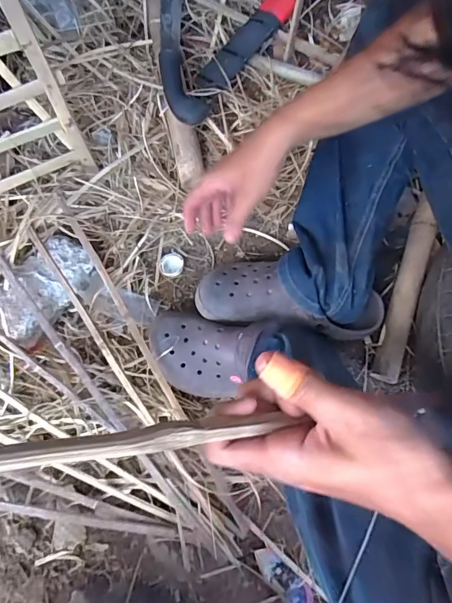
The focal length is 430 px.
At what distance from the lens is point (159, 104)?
0.714 metres

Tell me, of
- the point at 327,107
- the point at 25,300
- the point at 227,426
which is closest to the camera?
the point at 227,426

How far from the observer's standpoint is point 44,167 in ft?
2.093

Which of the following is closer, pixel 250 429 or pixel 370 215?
pixel 250 429

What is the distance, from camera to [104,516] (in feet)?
1.960

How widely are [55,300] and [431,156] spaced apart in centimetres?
53.4

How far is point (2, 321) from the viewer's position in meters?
0.590

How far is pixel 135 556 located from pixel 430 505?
471mm

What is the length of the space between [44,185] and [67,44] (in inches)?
11.04

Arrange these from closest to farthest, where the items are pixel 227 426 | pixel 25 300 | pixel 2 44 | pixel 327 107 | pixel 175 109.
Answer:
pixel 227 426, pixel 327 107, pixel 2 44, pixel 25 300, pixel 175 109

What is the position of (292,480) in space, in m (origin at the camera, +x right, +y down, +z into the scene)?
(0.034, 0.093, 0.243)

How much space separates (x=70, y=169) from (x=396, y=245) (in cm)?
55.3

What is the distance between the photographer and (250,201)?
1.424 feet

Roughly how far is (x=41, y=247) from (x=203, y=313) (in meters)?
0.250

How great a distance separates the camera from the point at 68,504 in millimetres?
589

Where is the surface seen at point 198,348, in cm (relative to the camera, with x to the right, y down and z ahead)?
(-4.0, 6.3, 61.2)

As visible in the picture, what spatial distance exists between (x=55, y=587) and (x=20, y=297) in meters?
0.377

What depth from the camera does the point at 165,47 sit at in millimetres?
703

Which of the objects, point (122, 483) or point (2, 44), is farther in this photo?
point (122, 483)

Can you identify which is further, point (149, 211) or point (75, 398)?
point (149, 211)

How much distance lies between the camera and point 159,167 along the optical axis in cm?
71.6

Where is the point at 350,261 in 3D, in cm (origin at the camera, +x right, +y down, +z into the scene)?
(16.9, -5.6, 59.8)

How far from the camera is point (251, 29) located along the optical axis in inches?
30.35
